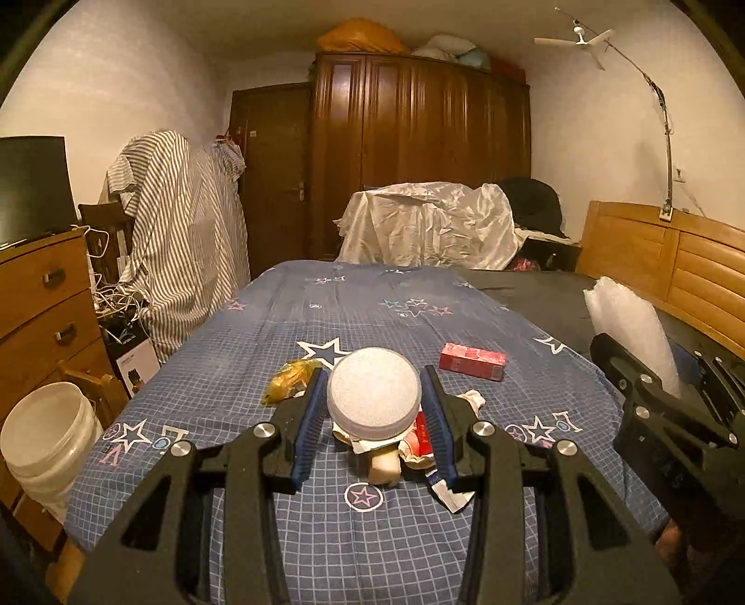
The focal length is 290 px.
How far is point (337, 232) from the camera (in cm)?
204.1
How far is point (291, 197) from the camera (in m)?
2.364
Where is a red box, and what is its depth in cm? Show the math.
Location: (472, 361)
Edges: (469, 375), (475, 347)
Apparent span = √((475 - 469)² + (375 - 347)²) = 29 px
Actual span ≈ 5.3 cm
Distance = focal length · actual span / apparent span = 290 · 5.3 / 29 = 53.0 cm
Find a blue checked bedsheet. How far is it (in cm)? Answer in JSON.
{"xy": [261, 335], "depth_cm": 58.2}
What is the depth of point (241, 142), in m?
2.129
